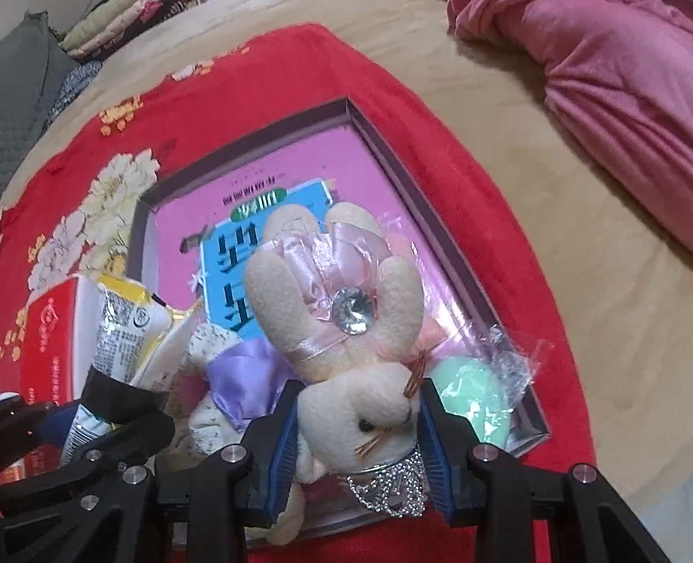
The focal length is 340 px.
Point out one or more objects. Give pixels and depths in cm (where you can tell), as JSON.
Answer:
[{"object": "wrapped green sponge", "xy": [468, 394], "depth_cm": 13.1}, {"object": "pink quilt", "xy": [641, 79]}, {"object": "cream plush rabbit", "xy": [343, 302], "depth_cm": 10.6}, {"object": "beige bed", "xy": [613, 246], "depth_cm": 19.4}]

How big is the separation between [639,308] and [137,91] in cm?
89.7

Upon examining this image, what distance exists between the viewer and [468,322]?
165 mm

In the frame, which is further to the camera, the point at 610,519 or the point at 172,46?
the point at 172,46

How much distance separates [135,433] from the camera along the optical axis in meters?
0.113

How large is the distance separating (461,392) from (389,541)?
0.091 metres

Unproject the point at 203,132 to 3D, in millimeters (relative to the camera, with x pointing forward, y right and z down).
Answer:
(364, -178, -186)

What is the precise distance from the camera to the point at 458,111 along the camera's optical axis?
29.8 centimetres

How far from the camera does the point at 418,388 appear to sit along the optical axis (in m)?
0.102

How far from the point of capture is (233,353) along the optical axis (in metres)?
0.158

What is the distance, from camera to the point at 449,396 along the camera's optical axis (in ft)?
0.436

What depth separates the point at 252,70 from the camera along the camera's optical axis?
0.417 metres

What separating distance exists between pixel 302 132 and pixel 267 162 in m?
0.042

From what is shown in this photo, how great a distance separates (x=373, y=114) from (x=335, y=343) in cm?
26.6

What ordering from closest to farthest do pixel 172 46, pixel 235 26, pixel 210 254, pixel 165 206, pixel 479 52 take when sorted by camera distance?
pixel 210 254 < pixel 165 206 < pixel 479 52 < pixel 235 26 < pixel 172 46

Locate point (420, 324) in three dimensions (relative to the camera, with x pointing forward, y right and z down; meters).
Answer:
(0.116, 0.026, 0.015)

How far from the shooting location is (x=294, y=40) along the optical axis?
17.33 inches

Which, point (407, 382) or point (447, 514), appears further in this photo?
point (407, 382)
